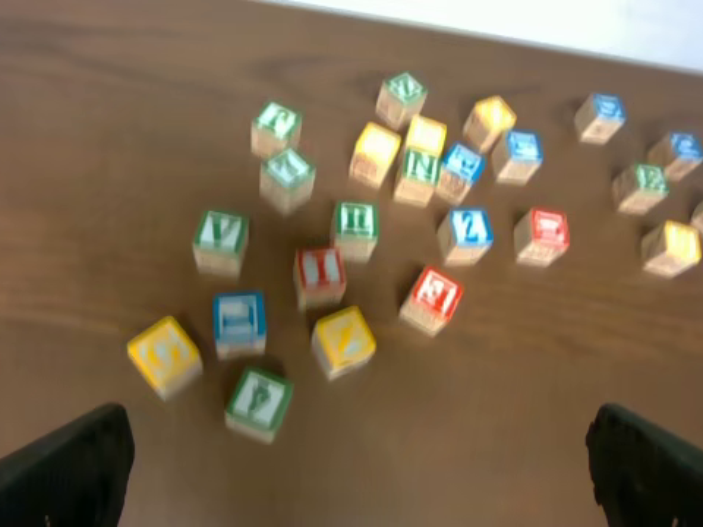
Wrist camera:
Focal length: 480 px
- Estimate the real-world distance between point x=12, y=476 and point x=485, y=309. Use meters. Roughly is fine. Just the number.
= 0.33
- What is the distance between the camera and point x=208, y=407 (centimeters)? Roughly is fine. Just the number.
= 29
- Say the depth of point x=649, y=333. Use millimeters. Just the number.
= 377
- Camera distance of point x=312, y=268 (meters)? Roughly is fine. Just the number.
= 0.32
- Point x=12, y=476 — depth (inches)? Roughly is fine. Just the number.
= 3
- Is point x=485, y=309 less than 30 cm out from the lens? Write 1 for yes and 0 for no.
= 0
